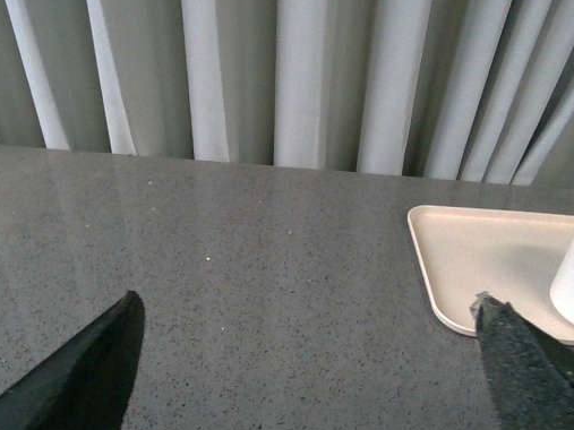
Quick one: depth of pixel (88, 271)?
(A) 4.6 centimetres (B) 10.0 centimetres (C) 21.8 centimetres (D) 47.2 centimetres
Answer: (D)
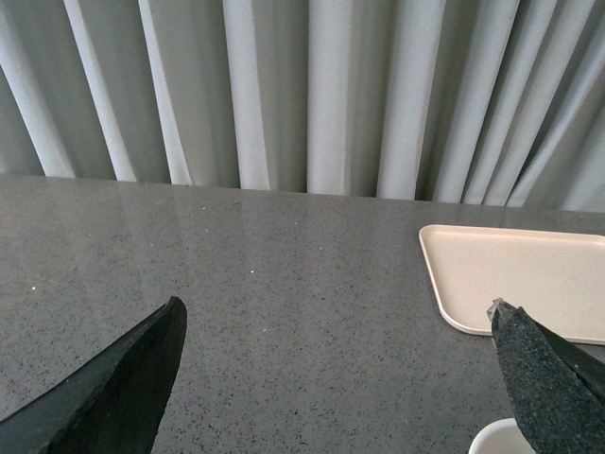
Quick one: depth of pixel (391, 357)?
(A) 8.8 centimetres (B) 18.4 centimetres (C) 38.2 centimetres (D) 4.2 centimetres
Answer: (C)
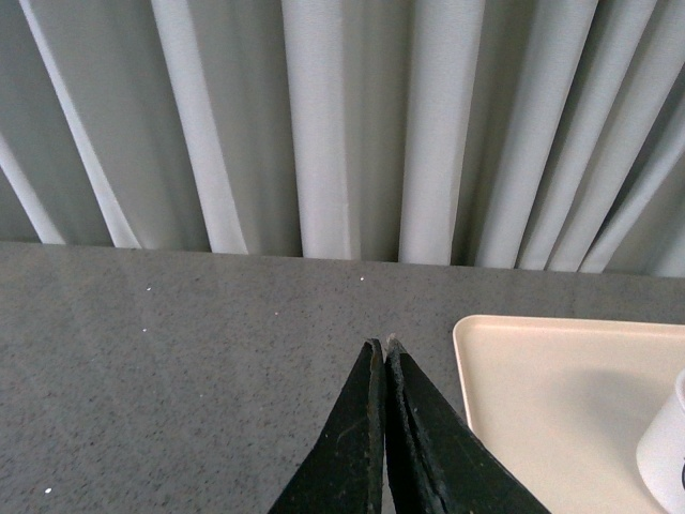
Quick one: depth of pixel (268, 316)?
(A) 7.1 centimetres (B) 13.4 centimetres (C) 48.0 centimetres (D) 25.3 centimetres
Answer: (C)
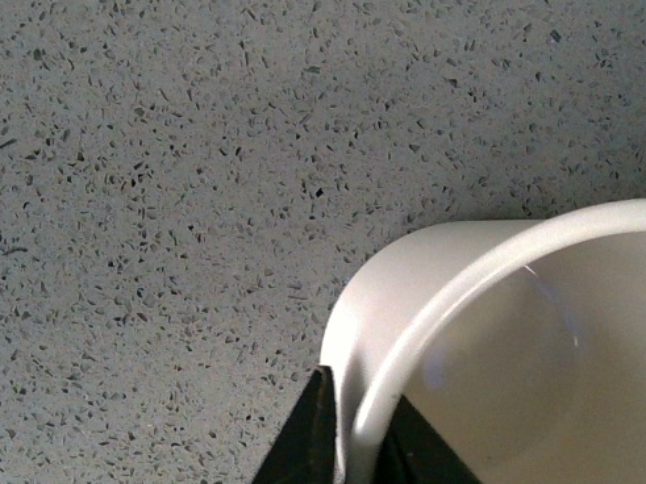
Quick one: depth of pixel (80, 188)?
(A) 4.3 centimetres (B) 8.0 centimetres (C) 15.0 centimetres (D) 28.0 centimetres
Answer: (C)
